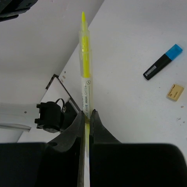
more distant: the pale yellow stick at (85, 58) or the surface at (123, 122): surface at (123, 122)
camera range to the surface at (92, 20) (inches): 28.3
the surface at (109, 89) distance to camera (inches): 19.2
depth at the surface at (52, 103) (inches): 18.8
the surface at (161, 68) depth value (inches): 14.8
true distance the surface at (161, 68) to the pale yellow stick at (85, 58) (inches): 12.5
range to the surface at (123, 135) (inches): 16.0
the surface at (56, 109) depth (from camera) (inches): 18.7
